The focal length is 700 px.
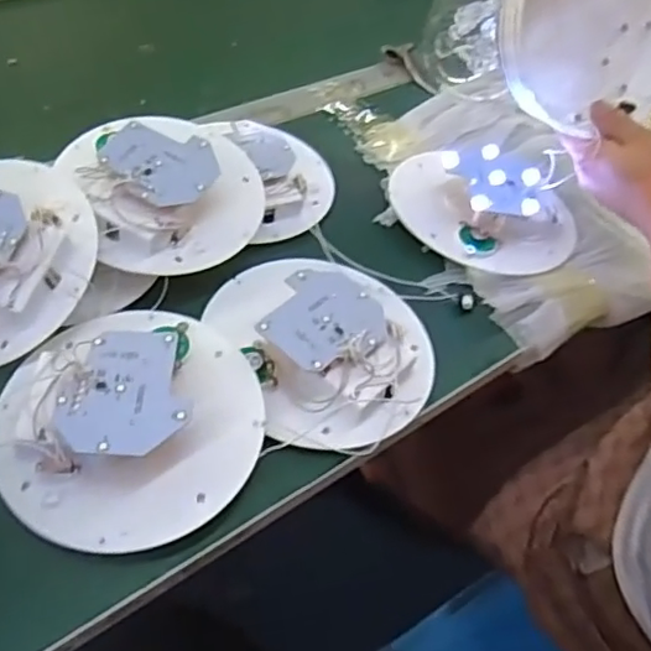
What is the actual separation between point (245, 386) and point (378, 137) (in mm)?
305

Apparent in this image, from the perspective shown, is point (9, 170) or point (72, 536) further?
point (9, 170)

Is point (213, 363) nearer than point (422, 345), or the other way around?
point (213, 363)

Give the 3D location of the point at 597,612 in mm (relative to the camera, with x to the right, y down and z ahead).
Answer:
(216, 228, 609)

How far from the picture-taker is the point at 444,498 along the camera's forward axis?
0.68 m

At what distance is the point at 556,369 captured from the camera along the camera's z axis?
35.57 inches

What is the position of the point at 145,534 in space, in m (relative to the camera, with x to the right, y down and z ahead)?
(-0.093, 0.106, 0.360)

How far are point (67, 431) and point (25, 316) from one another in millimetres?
91

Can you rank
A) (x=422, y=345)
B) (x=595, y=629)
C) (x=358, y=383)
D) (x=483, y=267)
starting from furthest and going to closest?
(x=595, y=629) > (x=483, y=267) > (x=422, y=345) > (x=358, y=383)

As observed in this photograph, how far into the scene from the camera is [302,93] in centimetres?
66.0

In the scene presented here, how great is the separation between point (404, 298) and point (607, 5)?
268 millimetres

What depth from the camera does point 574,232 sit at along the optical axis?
0.57 meters

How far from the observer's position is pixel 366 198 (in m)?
0.57

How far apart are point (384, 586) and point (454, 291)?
1.07m

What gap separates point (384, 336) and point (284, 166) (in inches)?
6.88

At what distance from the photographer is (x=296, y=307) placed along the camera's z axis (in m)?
0.44

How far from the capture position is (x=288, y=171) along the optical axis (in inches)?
21.29

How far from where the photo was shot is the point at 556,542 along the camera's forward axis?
2.043ft

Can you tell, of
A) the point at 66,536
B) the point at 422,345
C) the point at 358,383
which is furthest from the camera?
the point at 422,345

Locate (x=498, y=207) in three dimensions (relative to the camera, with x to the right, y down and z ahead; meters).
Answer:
(0.133, -0.093, 0.550)

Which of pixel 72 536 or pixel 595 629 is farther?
pixel 595 629

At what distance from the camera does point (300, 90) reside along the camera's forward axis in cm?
66.3

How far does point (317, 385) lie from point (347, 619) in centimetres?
114.8
